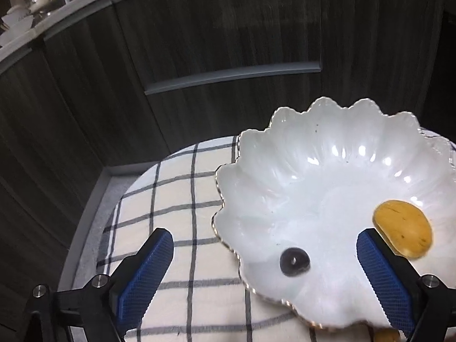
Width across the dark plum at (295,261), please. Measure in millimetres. 29mm
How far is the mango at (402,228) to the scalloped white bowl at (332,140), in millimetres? 162mm
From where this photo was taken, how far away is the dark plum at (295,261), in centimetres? 21.5cm
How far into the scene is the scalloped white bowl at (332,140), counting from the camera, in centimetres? 33.2cm
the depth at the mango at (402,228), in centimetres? 20.9cm
